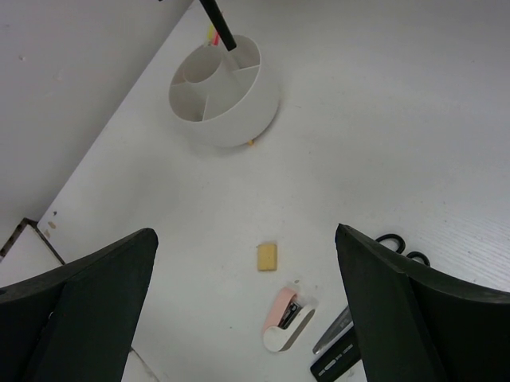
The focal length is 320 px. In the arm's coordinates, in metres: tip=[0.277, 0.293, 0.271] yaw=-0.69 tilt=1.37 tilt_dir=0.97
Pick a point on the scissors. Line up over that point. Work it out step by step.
Scissors: at (343, 322)
Spot straight below the gripper: (343, 301)
Error right in the image ≈ -0.004 m
Error up in the image ≈ -0.022 m
Image right, in the arm's axes = (cos(yaw), sin(yaw)) = (cos(-0.69), sin(-0.69)) = (0.771, -0.637)
Image up, in the arm's axes = (-sin(yaw), cos(yaw)) = (0.637, 0.771)
Move = error right · image right + error up · image up = -0.004 · (0.771, -0.637) + (-0.022) · (0.637, 0.771) = (-0.017, -0.014) m
Goal = tip + move = (0.277, 0.293) + (-0.017, -0.014) = (0.260, 0.279) m
Distance to move = √((-0.017)² + (-0.014)²) = 0.022 m
Already lined up (within 0.02 m)? 0.022 ≥ 0.02, so no
